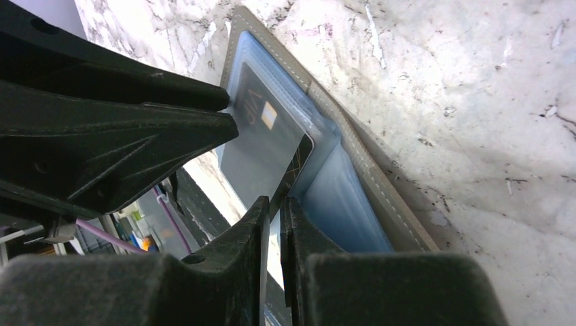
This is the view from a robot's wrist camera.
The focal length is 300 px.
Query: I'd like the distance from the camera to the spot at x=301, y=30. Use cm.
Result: approx. 11.6 cm
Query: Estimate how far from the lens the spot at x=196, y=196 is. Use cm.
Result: approx. 33.2 cm
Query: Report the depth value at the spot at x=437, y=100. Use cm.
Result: approx. 8.5 cm
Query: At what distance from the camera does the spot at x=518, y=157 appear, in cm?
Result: approx. 7.4 cm
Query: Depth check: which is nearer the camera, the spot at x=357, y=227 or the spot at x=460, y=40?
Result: the spot at x=460, y=40
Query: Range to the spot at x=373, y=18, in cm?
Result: approx. 9.1 cm
